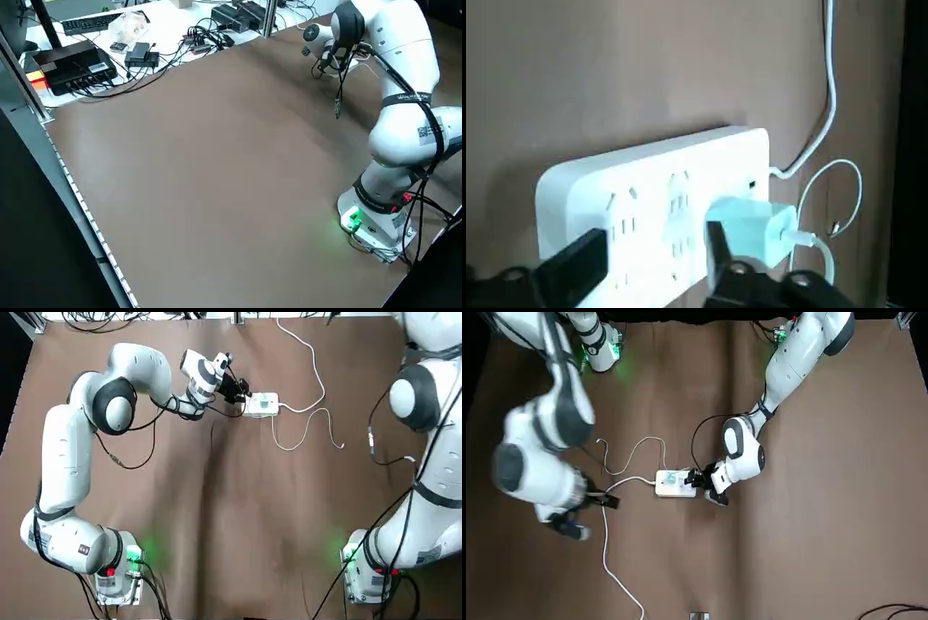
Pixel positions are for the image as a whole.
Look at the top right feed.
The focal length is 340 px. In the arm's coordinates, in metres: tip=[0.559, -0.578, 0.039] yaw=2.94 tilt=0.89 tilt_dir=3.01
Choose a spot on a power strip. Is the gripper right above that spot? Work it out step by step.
Power strip: at (663, 200)
Going straight down, the gripper lands at: (631, 227)
Error right in the picture ~ 0.024 m
Error up in the picture ~ 0.009 m
Picture right, in the arm's axes = (cos(yaw), sin(yaw)) = (cos(2.94), sin(2.94)) = (-0.980, 0.200)
Picture up, in the arm's axes = (-sin(yaw), cos(yaw)) = (-0.200, -0.980)
Move = error right * picture right + error up * picture up = 0.024 * (-0.980, 0.200) + 0.009 * (-0.200, -0.980) = (-0.025, -0.004) m
Target = tip + move = (0.559, -0.578) + (-0.025, -0.004) = (0.534, -0.582) m
Length of the move = sqrt((-0.025)**2 + (-0.004)**2) = 0.025 m
Lined up (within 0.02 m)? 0.025 >= 0.02, so no
